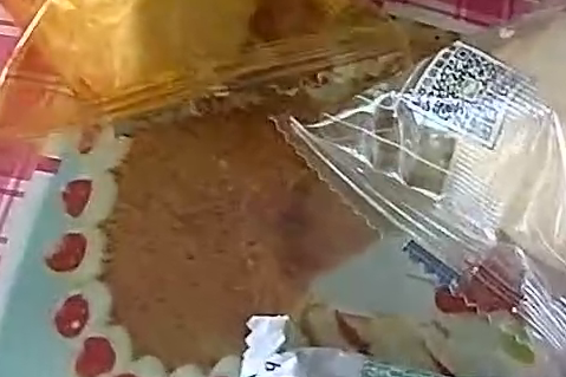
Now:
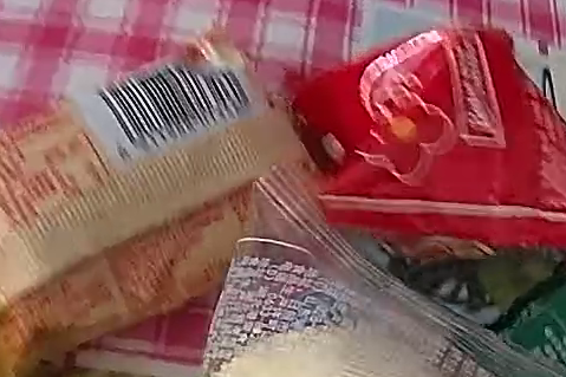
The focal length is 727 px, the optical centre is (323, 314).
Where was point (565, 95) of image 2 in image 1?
out of view
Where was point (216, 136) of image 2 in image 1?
out of view
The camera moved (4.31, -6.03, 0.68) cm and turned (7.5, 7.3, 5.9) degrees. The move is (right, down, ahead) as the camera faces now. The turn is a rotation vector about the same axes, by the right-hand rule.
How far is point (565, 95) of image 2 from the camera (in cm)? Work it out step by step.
Match in image 1: out of view, so can't triangulate
Depth ≈ 21.3 cm
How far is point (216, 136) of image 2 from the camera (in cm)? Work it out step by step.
Match in image 1: out of view, so can't triangulate
Depth ≈ 14.8 cm
